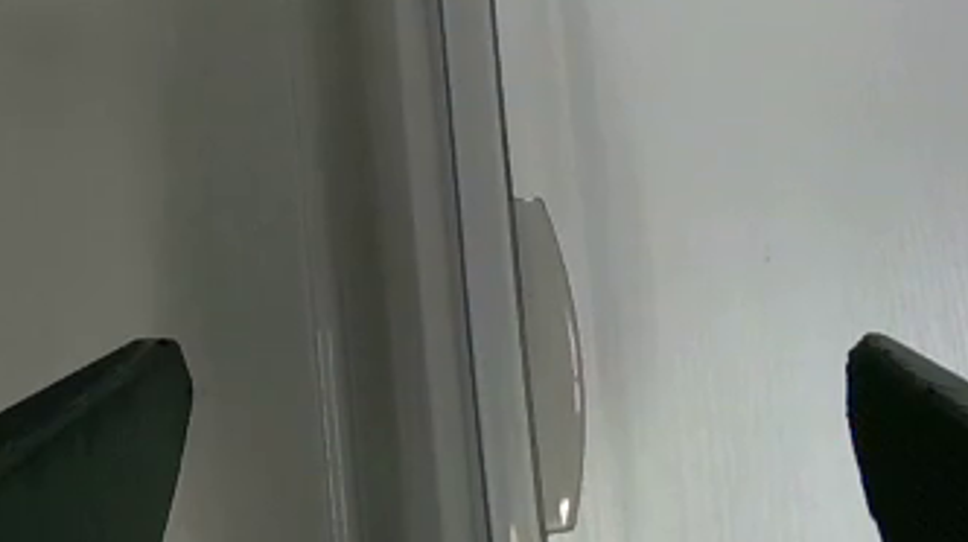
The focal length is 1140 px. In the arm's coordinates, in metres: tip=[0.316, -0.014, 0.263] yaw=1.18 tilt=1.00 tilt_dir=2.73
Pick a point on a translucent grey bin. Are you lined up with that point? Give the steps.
Translucent grey bin: at (21, 13)
Going straight down, the gripper lands at: (498, 367)
Offset right in the picture ~ -0.167 m
Offset up in the picture ~ 0.125 m
Picture right, in the arm's axes = (cos(yaw), sin(yaw)) = (cos(1.18), sin(1.18)) = (0.381, 0.925)
Picture up, in the arm's axes = (-sin(yaw), cos(yaw)) = (-0.925, 0.381)
Move = offset right * picture right + offset up * picture up = -0.167 * (0.381, 0.925) + 0.125 * (-0.925, 0.381) = (-0.179, -0.107) m
Target = tip + move = (0.316, -0.014) + (-0.179, -0.107) = (0.137, -0.121) m
Length of the move = sqrt((-0.179)**2 + (-0.107)**2) = 0.209 m
Lined up (within 0.02 m)? 0.209 >= 0.02, so no
